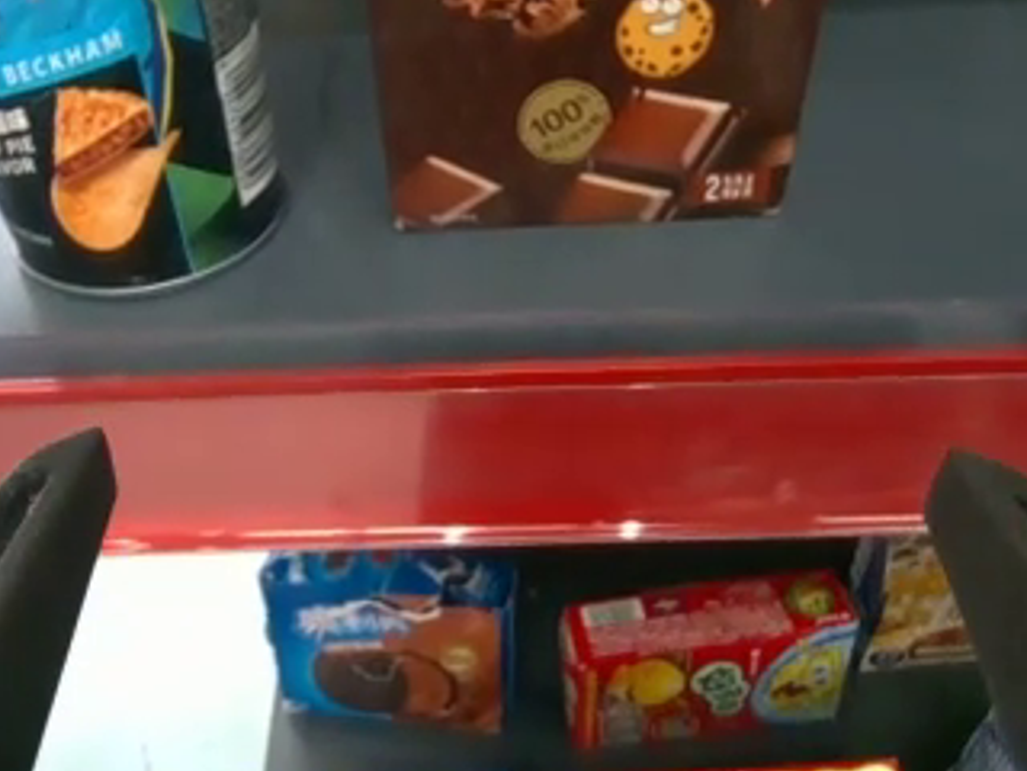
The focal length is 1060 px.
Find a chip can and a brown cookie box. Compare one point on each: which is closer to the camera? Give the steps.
Chip can: at (91, 40), depth: about 18.9 cm
Brown cookie box: at (569, 117), depth: about 21.1 cm
Compare the depths: 18.9 < 21.1
Answer: chip can
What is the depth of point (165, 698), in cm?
121.5
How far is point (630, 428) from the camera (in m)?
0.212
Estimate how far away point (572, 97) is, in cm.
20.8
